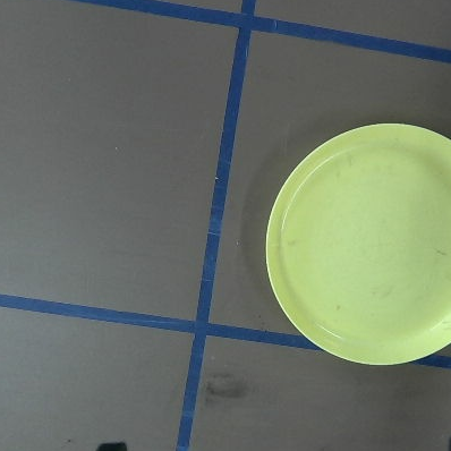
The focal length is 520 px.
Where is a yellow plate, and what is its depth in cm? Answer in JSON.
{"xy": [384, 245], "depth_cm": 41.7}
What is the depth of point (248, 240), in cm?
41.5
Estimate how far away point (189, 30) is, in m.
0.393
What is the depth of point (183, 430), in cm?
43.4
